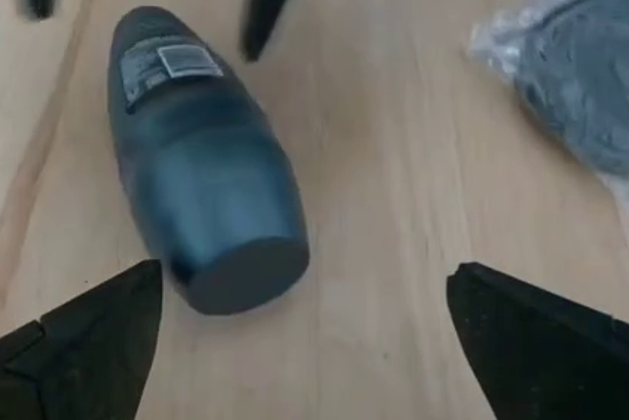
**Question:** Is the bottle more than 2 centimetres wide, edge to edge? Yes or no?
**Answer:** Yes

**Question:** From where this photo was taken, how far away is the bottle?
**Answer:** 10.7 centimetres

